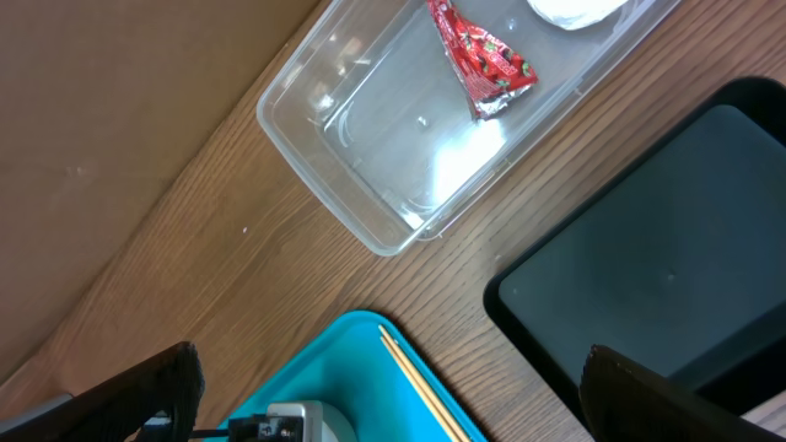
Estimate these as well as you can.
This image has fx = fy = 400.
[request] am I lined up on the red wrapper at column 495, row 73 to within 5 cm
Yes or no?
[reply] no
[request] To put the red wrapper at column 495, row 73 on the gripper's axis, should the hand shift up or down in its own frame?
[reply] Go up.
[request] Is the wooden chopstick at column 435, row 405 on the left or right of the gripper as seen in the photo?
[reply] Looks like right.
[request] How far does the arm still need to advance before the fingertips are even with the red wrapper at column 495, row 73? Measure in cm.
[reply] 31.8 cm.
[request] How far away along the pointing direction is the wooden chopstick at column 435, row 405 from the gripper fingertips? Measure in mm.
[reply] Around 220 mm forward.
